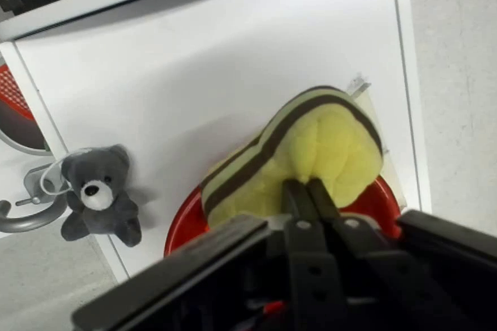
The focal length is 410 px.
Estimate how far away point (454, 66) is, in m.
1.186
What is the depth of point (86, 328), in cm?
8.5
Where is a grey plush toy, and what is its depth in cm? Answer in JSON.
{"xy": [96, 169], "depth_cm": 25.9}
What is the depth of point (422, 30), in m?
1.132
